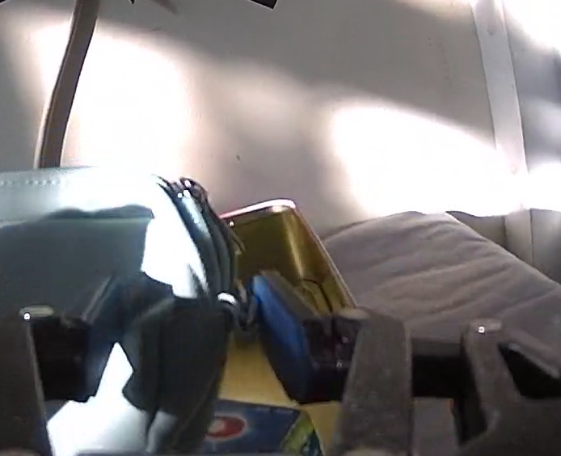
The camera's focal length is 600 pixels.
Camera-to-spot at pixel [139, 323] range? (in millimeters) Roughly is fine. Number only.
131
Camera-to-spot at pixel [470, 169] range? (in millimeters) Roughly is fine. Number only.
471
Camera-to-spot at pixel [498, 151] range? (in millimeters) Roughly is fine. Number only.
468
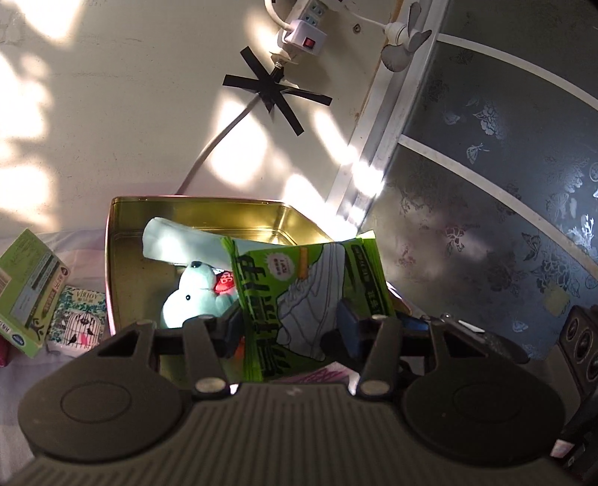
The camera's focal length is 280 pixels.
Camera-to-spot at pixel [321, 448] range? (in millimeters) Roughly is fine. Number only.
43
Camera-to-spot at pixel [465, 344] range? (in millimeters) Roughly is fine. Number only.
76
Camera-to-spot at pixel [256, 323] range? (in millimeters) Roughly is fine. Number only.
132
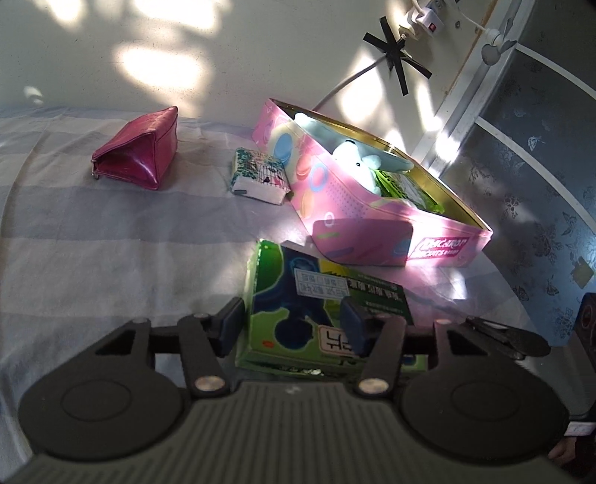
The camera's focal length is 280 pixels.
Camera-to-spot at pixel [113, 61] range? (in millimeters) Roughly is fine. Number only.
279
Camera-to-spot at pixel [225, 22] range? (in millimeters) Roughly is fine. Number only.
313
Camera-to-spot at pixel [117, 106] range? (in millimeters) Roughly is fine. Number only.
331
